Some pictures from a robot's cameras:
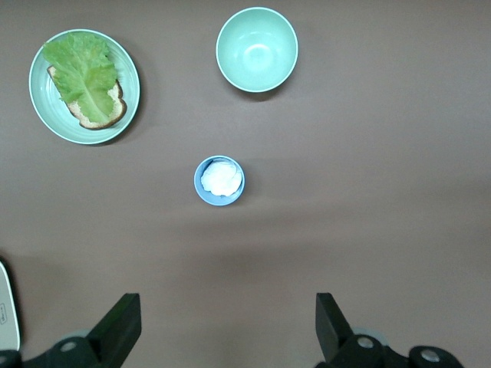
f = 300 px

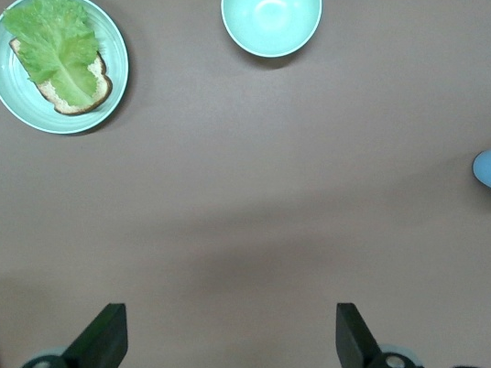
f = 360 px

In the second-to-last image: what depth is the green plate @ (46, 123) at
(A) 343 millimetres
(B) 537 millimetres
B
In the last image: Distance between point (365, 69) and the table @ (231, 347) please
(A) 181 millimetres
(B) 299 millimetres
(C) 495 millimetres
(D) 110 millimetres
C
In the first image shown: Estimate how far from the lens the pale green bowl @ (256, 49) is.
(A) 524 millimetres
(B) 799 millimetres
A
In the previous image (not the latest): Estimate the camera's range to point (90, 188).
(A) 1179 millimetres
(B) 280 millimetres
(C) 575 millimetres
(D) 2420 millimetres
C
